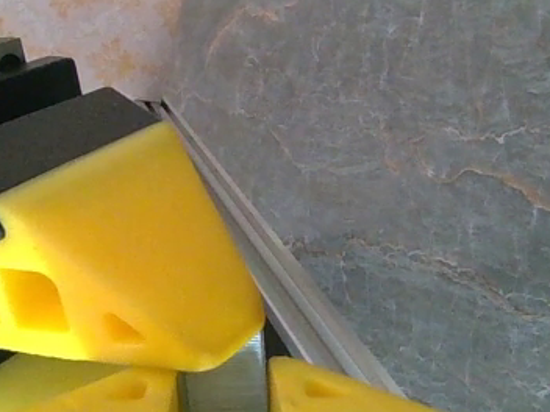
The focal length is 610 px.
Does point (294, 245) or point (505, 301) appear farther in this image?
point (294, 245)

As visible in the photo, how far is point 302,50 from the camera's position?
0.376 meters

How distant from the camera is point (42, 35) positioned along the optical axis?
0.607m

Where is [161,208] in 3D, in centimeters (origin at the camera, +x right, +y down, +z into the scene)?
(-1.7, 0.0, 8.9)

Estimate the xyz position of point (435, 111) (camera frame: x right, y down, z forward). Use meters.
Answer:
(0.071, -0.043, 0.277)

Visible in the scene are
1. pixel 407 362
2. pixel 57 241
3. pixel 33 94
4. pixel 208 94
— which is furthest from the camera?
pixel 208 94

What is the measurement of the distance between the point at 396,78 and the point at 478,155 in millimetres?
66

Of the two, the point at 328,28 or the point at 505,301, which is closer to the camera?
the point at 505,301

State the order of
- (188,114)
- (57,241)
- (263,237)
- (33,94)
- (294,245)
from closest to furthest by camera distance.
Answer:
(57,241)
(33,94)
(294,245)
(263,237)
(188,114)

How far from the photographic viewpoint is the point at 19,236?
3.09 inches

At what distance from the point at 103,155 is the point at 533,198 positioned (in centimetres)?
18.7

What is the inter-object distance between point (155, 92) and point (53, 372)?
0.602 metres

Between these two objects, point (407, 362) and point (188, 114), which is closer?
point (407, 362)

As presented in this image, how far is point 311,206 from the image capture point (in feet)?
1.184

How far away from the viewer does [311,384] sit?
83mm

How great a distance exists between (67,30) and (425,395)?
0.515m

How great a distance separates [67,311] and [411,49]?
0.804ft

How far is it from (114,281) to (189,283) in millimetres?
11

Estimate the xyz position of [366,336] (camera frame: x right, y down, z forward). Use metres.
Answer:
(0.045, 0.064, 0.314)

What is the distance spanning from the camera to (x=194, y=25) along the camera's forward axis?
0.539 meters

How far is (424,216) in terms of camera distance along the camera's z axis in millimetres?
281

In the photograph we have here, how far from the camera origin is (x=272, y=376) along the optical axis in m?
0.085

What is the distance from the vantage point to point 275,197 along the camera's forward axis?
0.399 m
